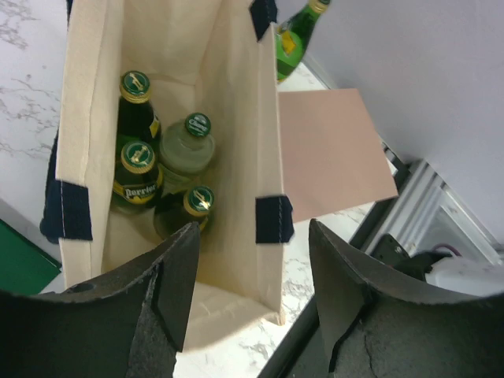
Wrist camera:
<question>aim check on the canvas bag seen at <200, 54>, tolerance 0.05 m
Reply YES or NO.</question>
<answer>NO.</answer>
<question>Range to the canvas bag seen at <200, 54>?</question>
<answer>About 0.418 m.</answer>
<question>In this image, how far are the gripper's fingertips from the cap seen at <135, 84>?</question>
<answer>About 0.209 m.</answer>
